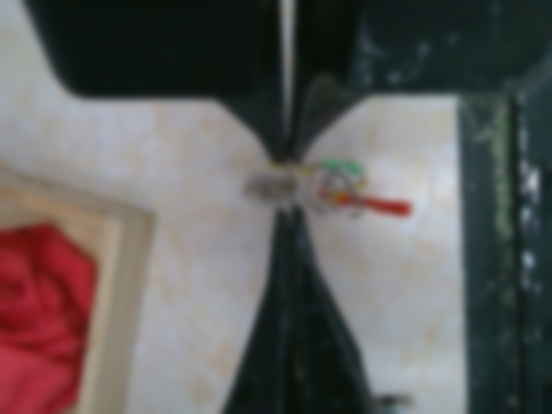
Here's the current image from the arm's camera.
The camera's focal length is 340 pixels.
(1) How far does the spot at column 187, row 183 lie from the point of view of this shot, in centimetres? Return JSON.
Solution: {"answer_cm": 31.6}
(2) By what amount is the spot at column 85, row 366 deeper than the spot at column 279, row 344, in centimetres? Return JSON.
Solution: {"answer_cm": 19.1}
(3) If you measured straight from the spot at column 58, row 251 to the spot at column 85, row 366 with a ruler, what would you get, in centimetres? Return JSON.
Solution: {"answer_cm": 11.2}
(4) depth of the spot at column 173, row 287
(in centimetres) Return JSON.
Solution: {"answer_cm": 33.0}
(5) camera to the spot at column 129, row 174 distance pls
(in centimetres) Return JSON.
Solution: {"answer_cm": 33.0}
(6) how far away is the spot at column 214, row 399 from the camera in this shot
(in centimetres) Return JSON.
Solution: {"answer_cm": 33.3}
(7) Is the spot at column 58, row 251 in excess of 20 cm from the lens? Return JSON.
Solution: {"answer": true}
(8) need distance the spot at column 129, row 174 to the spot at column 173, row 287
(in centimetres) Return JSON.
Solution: {"answer_cm": 11.9}
